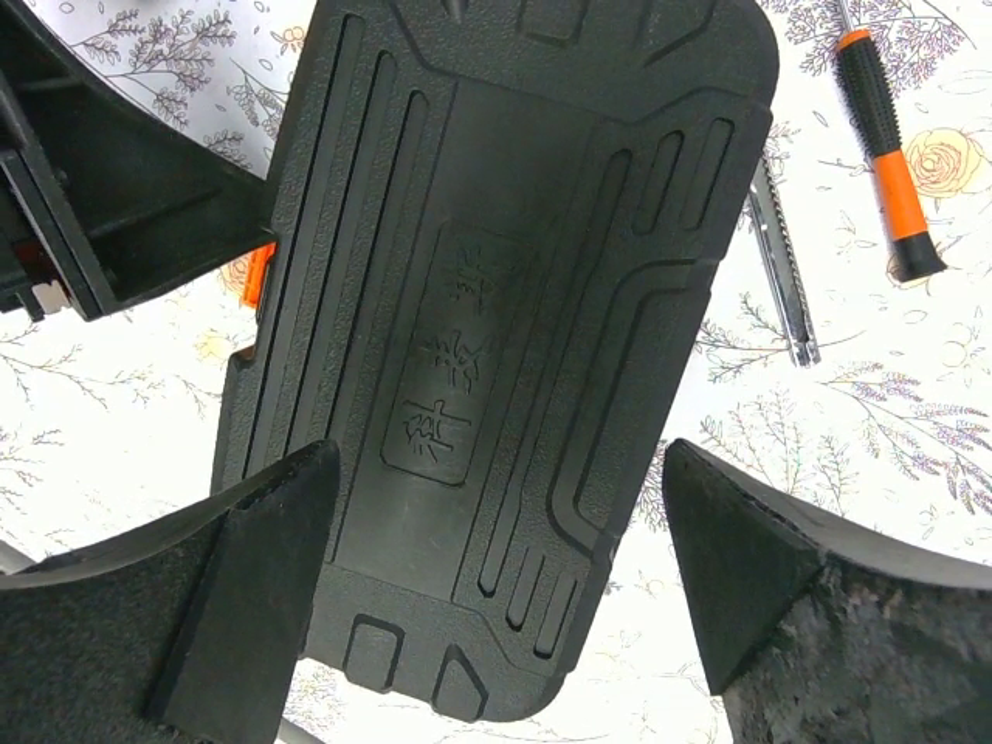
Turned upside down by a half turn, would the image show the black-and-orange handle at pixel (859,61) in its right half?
no
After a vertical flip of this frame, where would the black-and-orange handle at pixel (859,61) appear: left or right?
right
